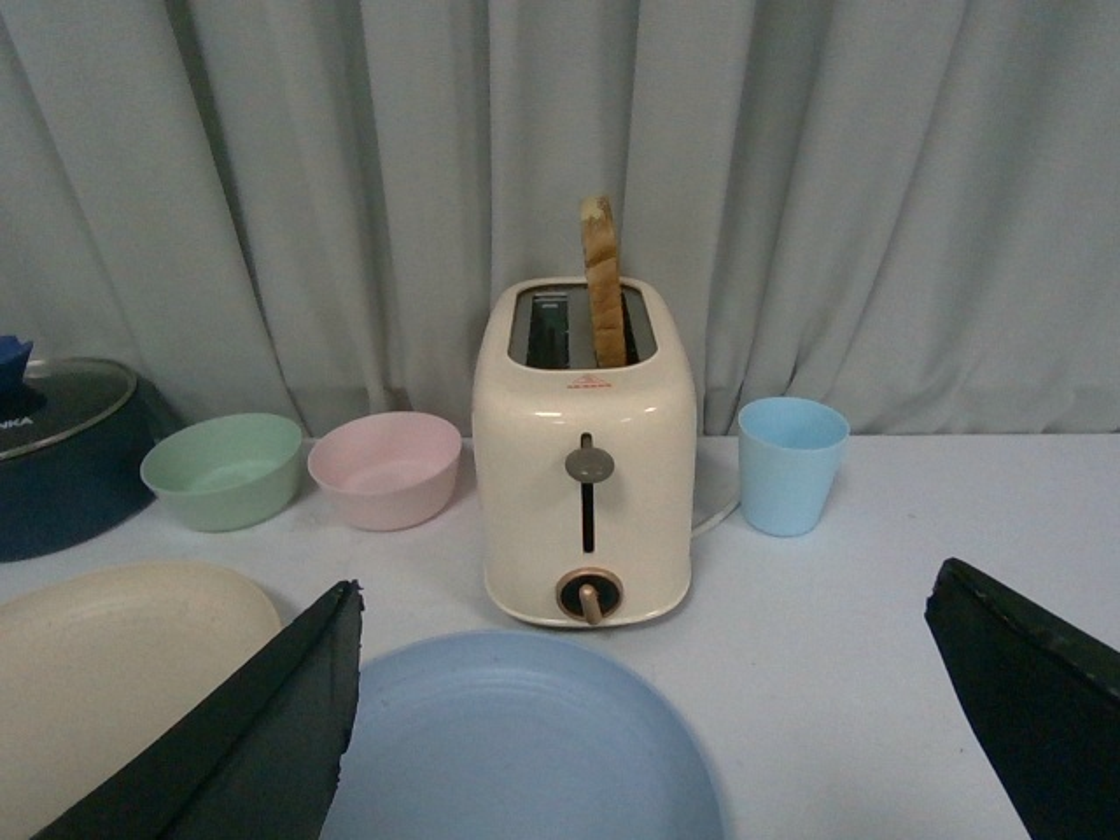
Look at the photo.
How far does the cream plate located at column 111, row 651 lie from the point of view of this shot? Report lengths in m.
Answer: about 0.419 m
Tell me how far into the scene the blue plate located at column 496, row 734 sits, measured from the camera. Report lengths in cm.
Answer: about 36.4 cm
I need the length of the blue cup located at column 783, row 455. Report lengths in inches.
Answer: about 3.9 in
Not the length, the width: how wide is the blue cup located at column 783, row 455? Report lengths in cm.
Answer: about 6.6 cm
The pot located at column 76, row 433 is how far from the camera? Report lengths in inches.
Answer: about 19.2 in
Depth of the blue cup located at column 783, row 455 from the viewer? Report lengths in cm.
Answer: about 46.4 cm
